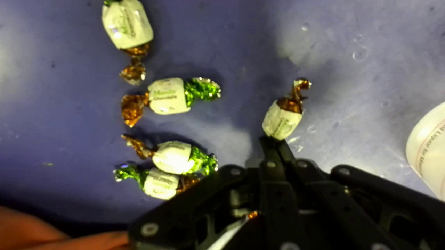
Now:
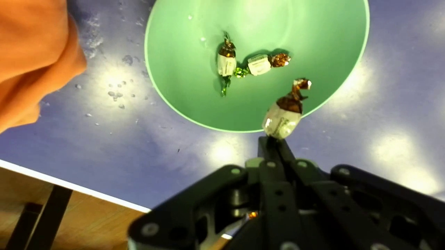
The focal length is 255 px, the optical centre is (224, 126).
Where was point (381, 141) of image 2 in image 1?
out of view
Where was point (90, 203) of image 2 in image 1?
out of view
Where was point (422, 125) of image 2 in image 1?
out of view
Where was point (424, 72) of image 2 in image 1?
out of view
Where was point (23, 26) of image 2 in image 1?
out of view
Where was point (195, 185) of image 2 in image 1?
on the gripper
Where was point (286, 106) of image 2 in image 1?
moved
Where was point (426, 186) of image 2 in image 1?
out of view
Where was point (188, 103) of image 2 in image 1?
out of view
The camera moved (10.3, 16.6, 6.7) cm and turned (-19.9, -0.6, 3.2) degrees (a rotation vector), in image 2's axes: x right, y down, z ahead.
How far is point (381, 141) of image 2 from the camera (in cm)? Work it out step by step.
In image 1: out of view, so can't triangulate
Estimated depth: about 40.3 cm
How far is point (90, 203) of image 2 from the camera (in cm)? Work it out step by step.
In image 1: out of view, so can't triangulate
Estimated depth: about 222.7 cm
